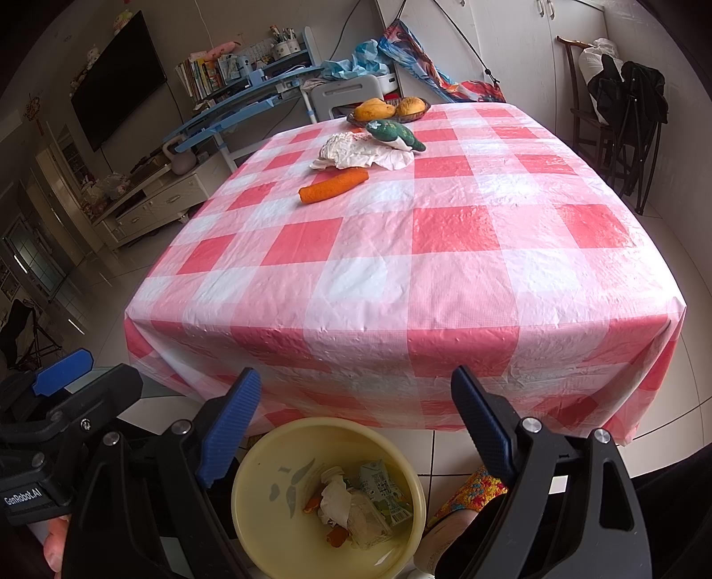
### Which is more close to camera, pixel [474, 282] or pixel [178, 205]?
pixel [474, 282]

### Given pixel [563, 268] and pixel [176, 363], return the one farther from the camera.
pixel [176, 363]

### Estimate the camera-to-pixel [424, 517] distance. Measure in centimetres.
18.8

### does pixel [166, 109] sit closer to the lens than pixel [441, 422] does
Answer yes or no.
no

